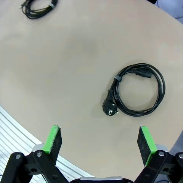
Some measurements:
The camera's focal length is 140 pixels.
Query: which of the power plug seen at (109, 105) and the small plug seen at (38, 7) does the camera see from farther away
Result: The small plug.
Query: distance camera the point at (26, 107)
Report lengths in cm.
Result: 40.0 cm.
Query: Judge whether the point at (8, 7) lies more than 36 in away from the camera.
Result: No.
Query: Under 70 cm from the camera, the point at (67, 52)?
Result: Yes.
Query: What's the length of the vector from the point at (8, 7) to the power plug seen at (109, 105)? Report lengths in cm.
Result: 57.4 cm.
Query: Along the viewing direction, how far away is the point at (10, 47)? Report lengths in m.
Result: 0.421 m.
